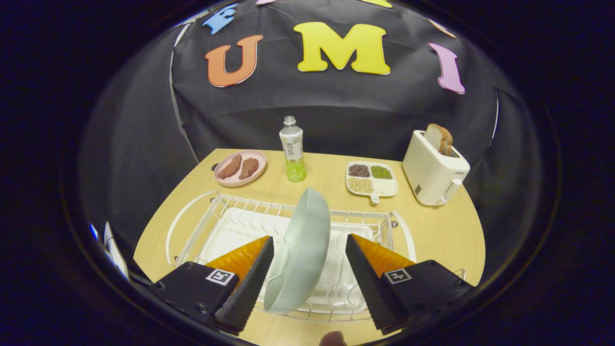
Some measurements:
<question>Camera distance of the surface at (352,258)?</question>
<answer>Roughly 11.6 cm.</answer>
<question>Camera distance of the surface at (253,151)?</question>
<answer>Roughly 59.4 cm.</answer>
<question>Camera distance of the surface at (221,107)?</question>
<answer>Roughly 58.2 cm.</answer>
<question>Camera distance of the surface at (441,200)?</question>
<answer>Roughly 30.9 cm.</answer>
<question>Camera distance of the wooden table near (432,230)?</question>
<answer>Roughly 29.2 cm.</answer>
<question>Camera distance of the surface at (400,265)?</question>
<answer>Roughly 7.5 cm.</answer>
